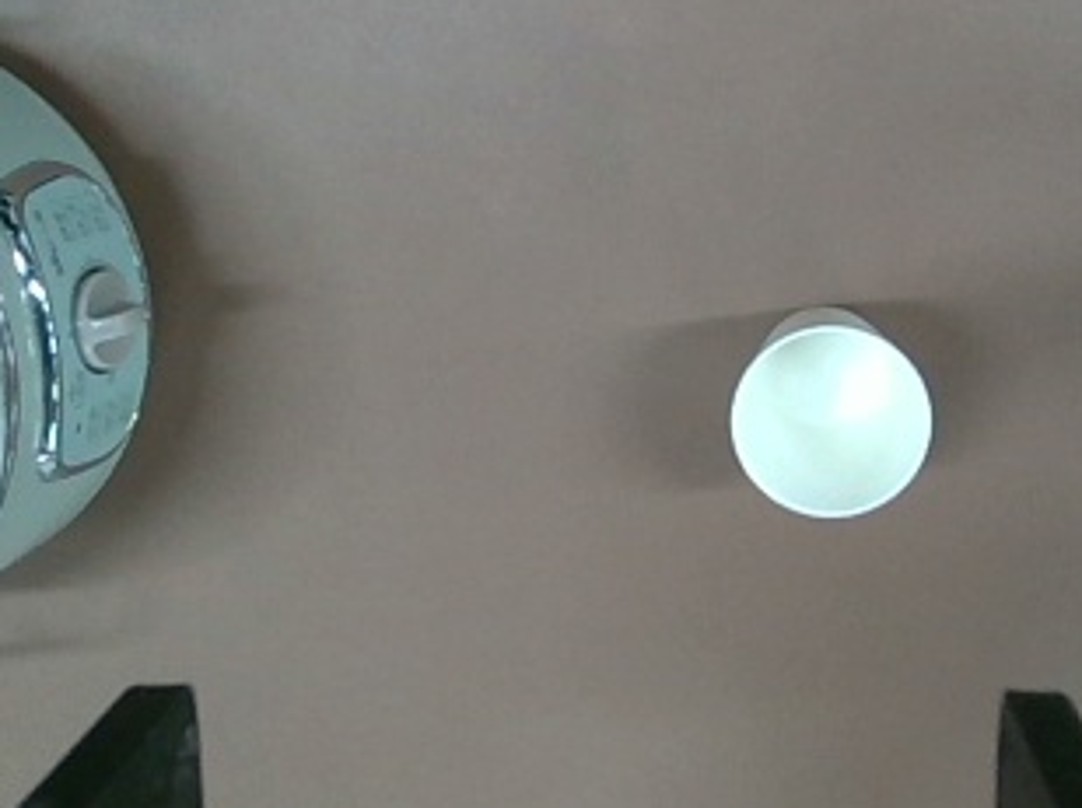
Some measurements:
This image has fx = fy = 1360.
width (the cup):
7.6 cm
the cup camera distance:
51.7 cm
